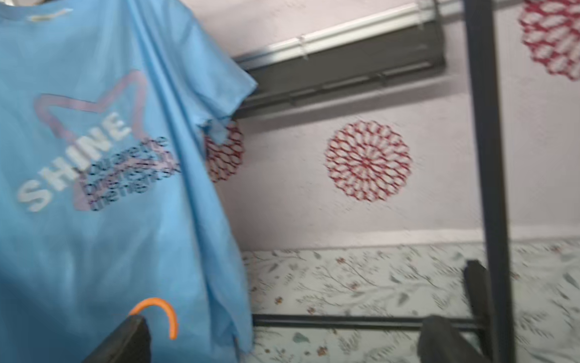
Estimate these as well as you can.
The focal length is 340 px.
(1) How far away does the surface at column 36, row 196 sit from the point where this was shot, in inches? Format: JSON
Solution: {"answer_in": 15.0}
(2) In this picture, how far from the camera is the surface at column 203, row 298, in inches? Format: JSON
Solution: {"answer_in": 20.5}
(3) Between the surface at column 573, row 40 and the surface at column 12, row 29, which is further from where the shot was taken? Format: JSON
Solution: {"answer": "surface at column 573, row 40"}
